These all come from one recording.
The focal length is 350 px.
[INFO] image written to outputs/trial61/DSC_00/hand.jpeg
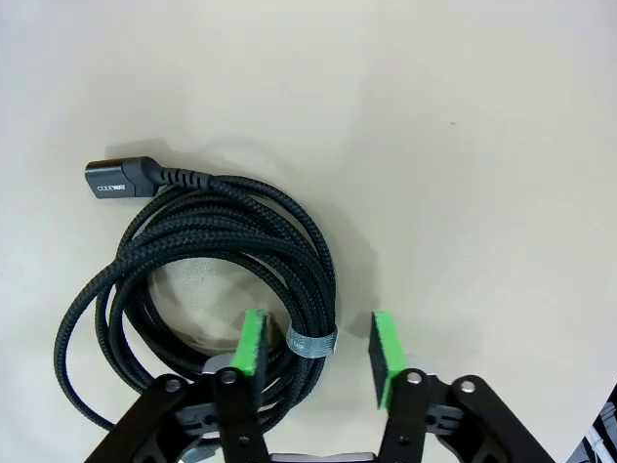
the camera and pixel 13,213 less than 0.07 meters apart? nope
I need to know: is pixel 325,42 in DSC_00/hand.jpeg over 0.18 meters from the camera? nope
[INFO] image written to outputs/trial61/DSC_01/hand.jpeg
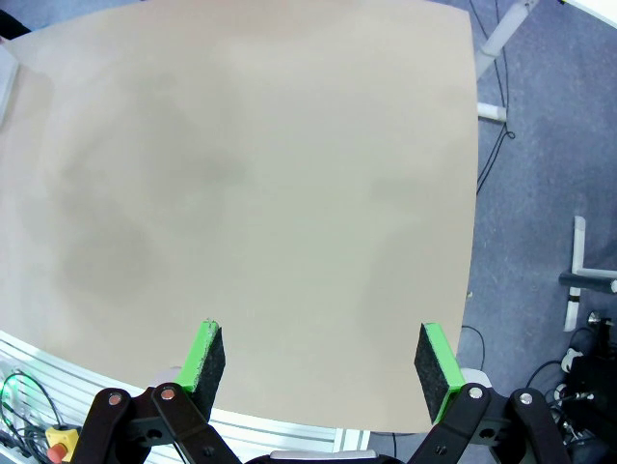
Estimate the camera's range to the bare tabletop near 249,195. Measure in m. 0.420 meters
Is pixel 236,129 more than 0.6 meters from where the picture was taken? nope
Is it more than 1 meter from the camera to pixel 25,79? nope
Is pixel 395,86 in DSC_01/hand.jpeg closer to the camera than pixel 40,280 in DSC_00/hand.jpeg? nope
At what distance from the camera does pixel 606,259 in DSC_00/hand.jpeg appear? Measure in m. 0.149 meters
